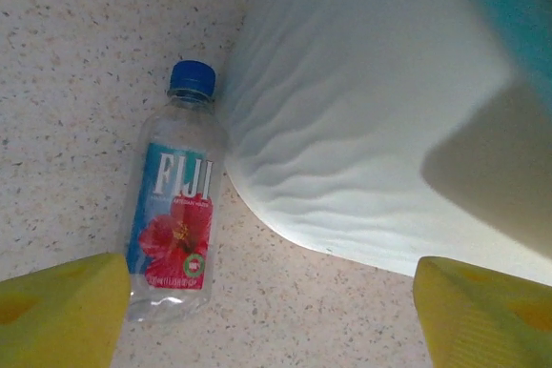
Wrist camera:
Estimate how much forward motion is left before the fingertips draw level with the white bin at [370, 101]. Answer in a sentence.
In the pointing direction, the distance still to close between the jaws and the white bin at [370, 101] is 1.1 inches.
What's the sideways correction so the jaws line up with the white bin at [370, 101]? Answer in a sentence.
The left/right gap between the gripper fingers and the white bin at [370, 101] measures 1.1 inches right.
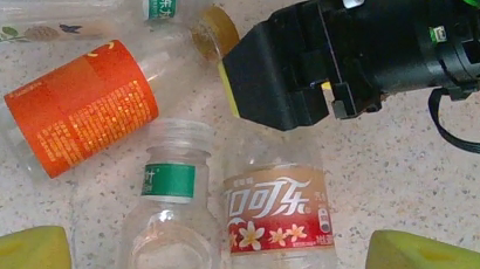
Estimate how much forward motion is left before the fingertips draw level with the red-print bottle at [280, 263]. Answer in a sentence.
In the pointing direction, the distance still to close between the jaws and the red-print bottle at [280, 263] is 4.2 inches.
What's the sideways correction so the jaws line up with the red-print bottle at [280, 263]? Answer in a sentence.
The left/right gap between the gripper fingers and the red-print bottle at [280, 263] measures 1.4 inches right.
